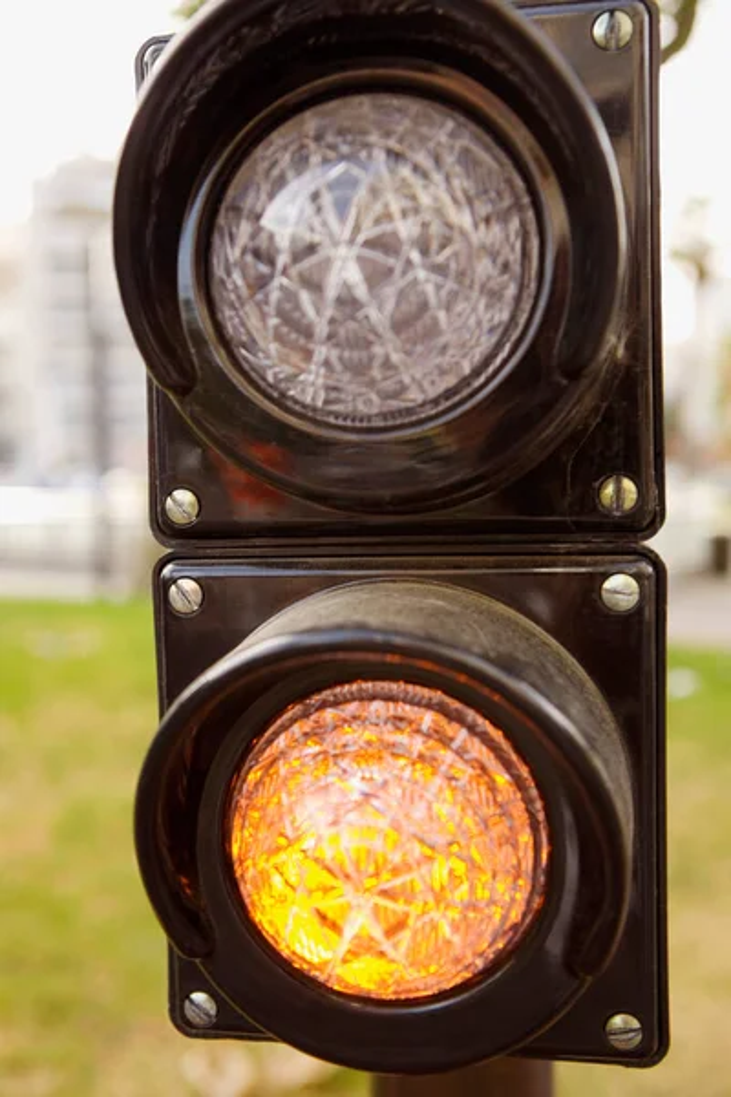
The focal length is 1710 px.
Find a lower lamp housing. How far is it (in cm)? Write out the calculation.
Pixel: (412, 807)
Edges: (163, 682), (664, 938)
Size in the image = sqrt((664 - 163)**2 + (938 - 682)**2) = 563 px
True size ~ 16.4 cm
Distance = focal length * true size / size in the image = 1710 * 16.4 / 563 = 49.8 cm
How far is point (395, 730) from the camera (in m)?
0.502
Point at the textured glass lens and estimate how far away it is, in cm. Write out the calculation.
Pixel: (373, 262)
Edges: (256, 386), (487, 134)
Size in the image = sqrt((487 - 256)**2 + (386 - 134)**2) = 342 px
True size ~ 10.4 cm
Distance = focal length * true size / size in the image = 1710 * 10.4 / 342 = 52.0 cm
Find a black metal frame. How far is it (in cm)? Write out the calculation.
Pixel: (536, 602)
Edges: (163, 682), (660, 883)
Size in the image = sqrt((660 - 163)**2 + (883 - 682)**2) = 536 px
True size ~ 17.4 cm
Distance = focal length * true size / size in the image = 1710 * 17.4 / 536 = 55.5 cm
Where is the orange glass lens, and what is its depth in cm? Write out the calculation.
Pixel: (388, 840)
Edges: (264, 737), (516, 942)
Size in the image = sqrt((516 - 264)**2 + (942 - 737)**2) = 325 px
True size ~ 9.4 cm
Distance = focal length * true size / size in the image = 1710 * 9.4 / 325 = 49.5 cm
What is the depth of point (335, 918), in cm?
49.9
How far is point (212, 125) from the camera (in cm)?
51.9
